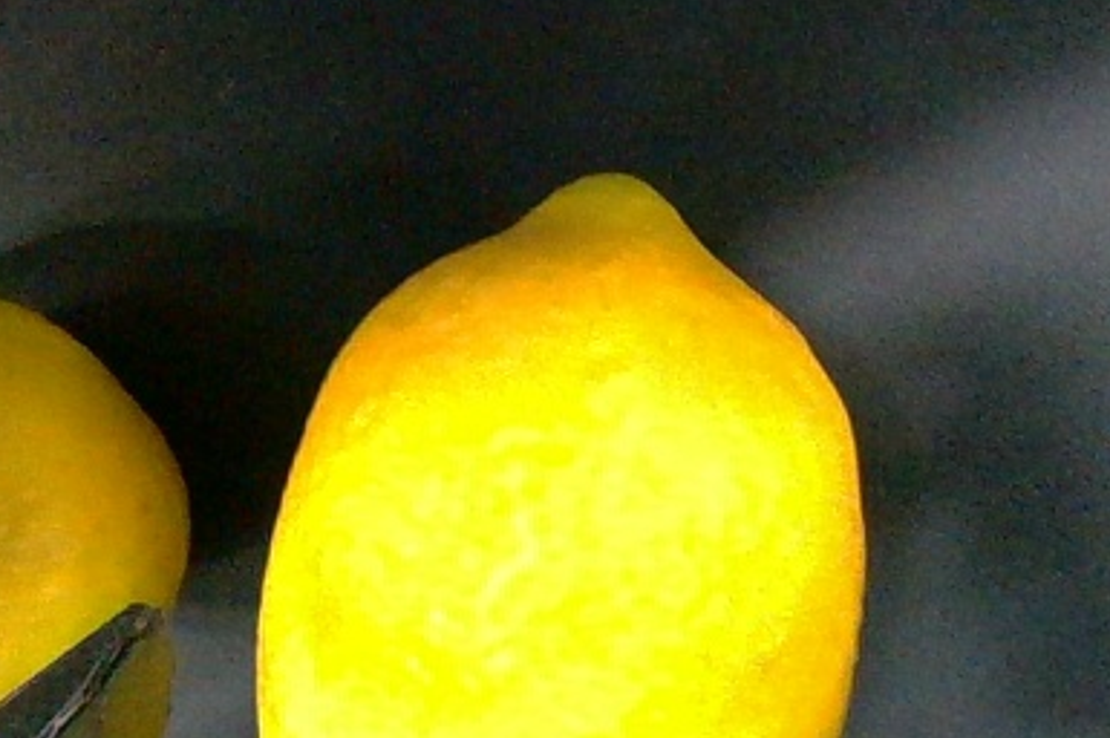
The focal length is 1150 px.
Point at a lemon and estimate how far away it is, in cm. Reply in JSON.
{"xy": [566, 589], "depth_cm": 9.7}
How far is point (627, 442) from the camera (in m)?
0.10
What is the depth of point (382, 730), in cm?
10.4
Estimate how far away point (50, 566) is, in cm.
14.1
